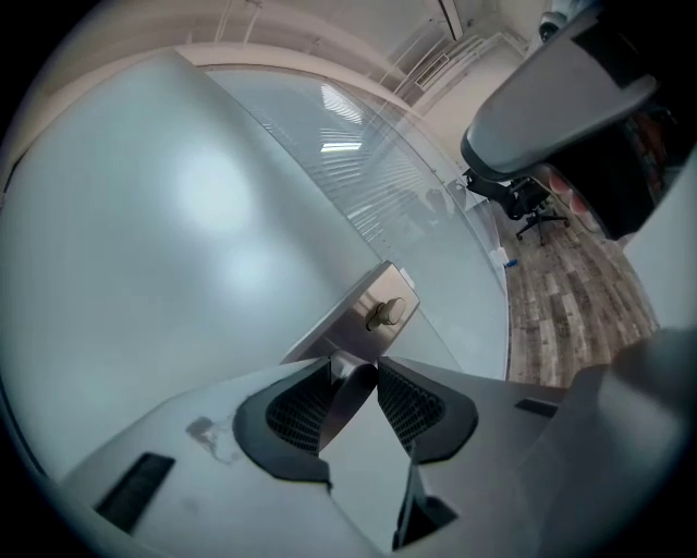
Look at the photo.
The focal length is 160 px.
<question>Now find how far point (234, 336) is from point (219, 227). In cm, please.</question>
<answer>roughly 19.0 cm</answer>
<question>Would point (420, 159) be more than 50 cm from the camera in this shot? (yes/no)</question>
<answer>yes</answer>
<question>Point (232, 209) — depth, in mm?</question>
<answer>roughly 259 mm</answer>
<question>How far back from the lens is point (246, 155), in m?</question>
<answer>roughly 0.296 m</answer>
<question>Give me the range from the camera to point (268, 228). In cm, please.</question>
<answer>roughly 29.0 cm</answer>
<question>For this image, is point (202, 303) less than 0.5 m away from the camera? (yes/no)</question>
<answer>yes</answer>
